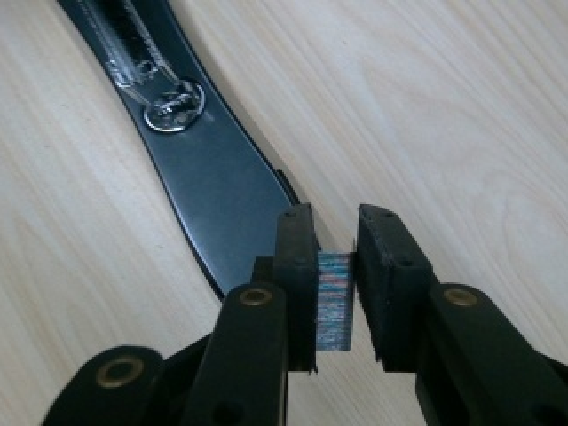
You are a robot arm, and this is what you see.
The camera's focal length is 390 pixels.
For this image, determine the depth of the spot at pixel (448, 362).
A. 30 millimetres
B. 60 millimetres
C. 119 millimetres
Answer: B.
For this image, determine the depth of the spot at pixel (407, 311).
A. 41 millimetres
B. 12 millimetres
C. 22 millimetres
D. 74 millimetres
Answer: D.
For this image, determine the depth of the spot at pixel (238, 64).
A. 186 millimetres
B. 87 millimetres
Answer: A.
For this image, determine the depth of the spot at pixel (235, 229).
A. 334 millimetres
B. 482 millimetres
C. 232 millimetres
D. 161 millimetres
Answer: D.
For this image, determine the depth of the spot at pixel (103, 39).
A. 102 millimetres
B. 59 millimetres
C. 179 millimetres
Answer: C.
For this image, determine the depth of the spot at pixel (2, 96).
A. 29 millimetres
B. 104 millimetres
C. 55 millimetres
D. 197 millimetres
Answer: D.
